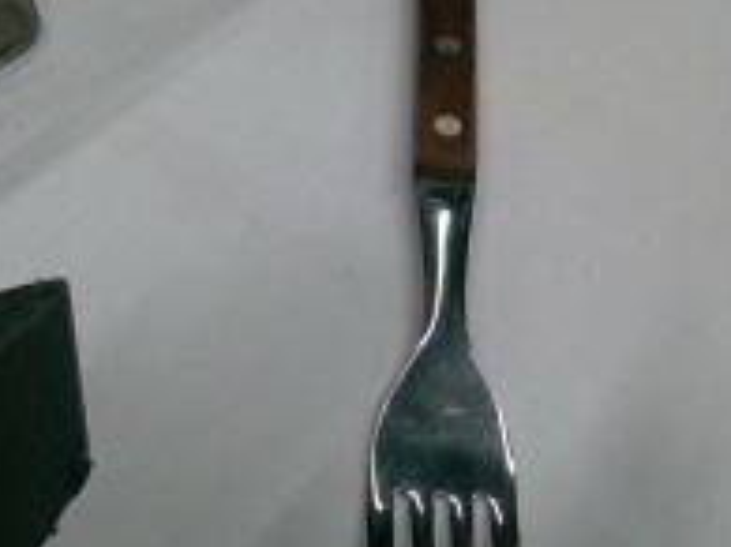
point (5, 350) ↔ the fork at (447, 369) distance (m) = 0.086
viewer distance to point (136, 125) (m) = 0.178
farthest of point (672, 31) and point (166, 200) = point (672, 31)
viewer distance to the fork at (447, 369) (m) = 0.145
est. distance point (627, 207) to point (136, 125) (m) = 0.107
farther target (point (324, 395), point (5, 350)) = point (324, 395)
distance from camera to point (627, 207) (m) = 0.171
